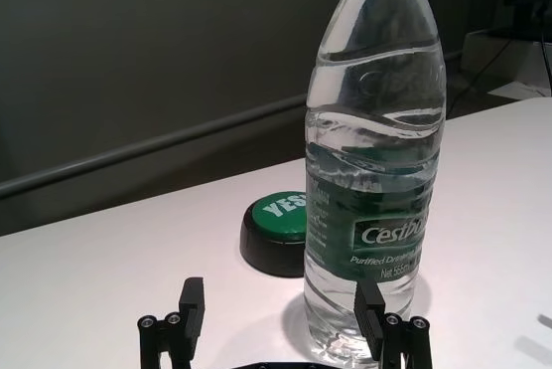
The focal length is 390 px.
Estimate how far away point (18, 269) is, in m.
0.33
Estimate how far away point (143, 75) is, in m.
0.79
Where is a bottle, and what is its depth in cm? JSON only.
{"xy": [376, 98], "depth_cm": 16.3}
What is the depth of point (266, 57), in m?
0.92
